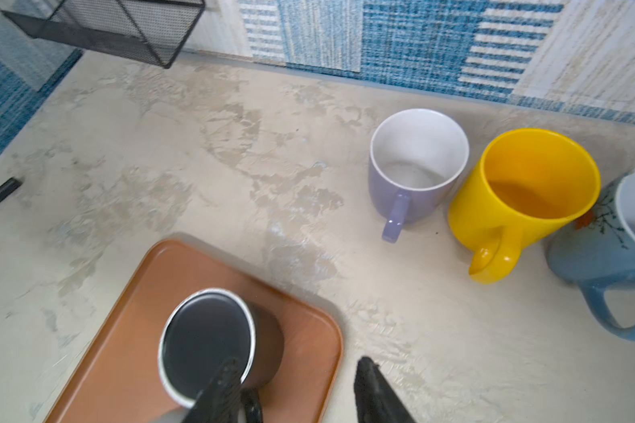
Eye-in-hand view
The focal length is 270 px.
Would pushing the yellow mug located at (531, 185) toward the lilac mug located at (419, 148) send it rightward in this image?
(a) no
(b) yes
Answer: (a)
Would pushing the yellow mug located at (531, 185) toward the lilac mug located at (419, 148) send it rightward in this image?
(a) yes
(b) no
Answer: (b)
